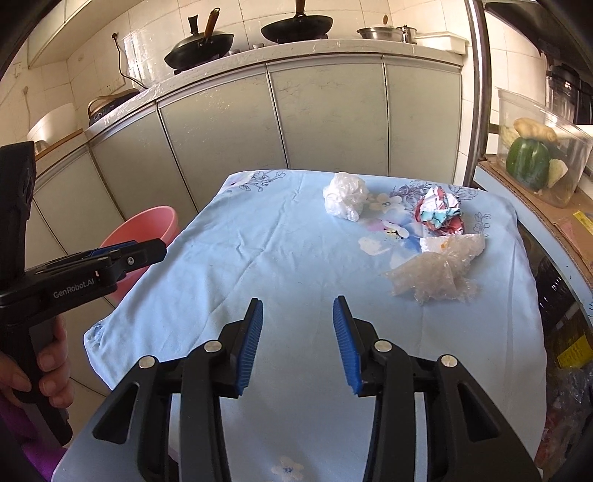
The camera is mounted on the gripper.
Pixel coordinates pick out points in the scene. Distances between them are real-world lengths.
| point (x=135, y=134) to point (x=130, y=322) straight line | 75 centimetres |
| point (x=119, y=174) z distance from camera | 69 centimetres |
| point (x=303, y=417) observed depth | 14 centimetres |
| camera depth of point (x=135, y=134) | 61 centimetres |
